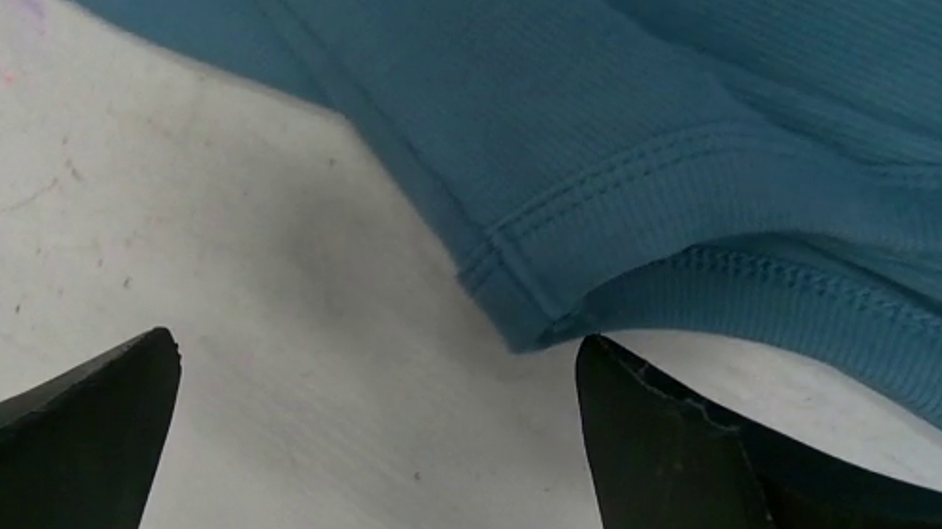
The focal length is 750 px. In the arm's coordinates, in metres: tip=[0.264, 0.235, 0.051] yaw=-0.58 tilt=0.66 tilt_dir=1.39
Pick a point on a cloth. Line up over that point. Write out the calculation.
Cloth: pixel (668, 55)
Where the gripper would land: (421, 300)
Error right in the picture: about 0.050 m
Error up in the picture: about 0.058 m
Picture right, in the arm's axes = (cos(yaw), sin(yaw)) = (cos(-0.58), sin(-0.58)) = (0.836, -0.548)
Picture up, in the arm's axes = (-sin(yaw), cos(yaw)) = (0.548, 0.836)
Move = error right * picture right + error up * picture up = 0.050 * (0.836, -0.548) + 0.058 * (0.548, 0.836) = (0.074, 0.021) m
Target = tip + move = (0.264, 0.235) + (0.074, 0.021) = (0.338, 0.256) m
Distance to move = sqrt(0.074^2 + 0.021^2) = 0.077 m
Lined up to begin with (within 0.02 m)? 0.077 >= 0.02, so no
